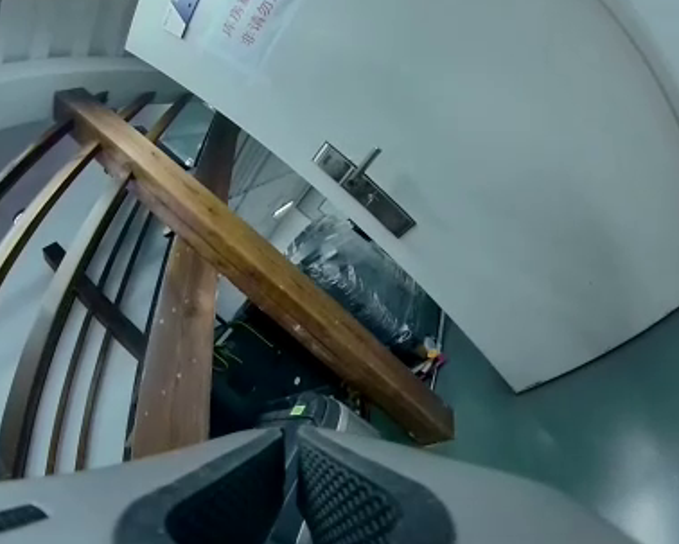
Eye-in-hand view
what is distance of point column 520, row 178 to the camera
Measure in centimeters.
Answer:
65.4cm
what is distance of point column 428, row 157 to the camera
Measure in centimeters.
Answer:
69.8cm
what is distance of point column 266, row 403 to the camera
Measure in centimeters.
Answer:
93.4cm
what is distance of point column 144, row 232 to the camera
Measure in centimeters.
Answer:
225.6cm
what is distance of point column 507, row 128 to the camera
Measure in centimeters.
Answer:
60.6cm
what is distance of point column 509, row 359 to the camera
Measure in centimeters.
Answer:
92.5cm
